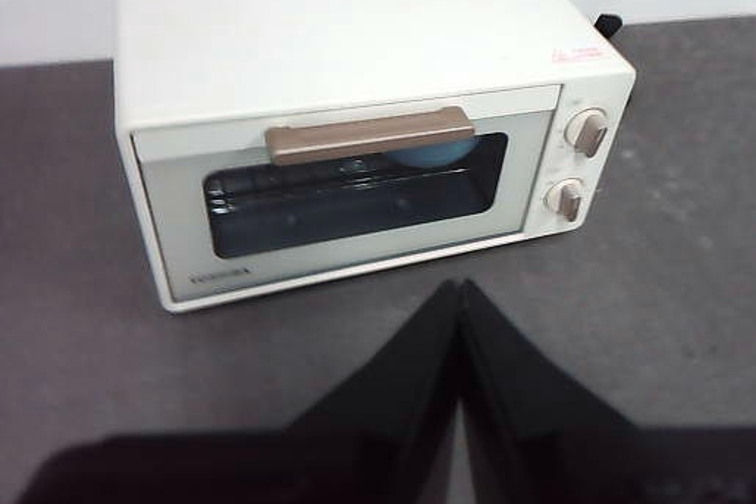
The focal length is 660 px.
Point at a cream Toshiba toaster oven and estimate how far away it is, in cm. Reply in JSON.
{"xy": [331, 118], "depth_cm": 43.1}
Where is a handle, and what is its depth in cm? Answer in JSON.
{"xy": [291, 144], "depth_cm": 41.3}
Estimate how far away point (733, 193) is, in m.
0.734
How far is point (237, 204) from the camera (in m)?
0.460
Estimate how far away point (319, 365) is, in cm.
51.5
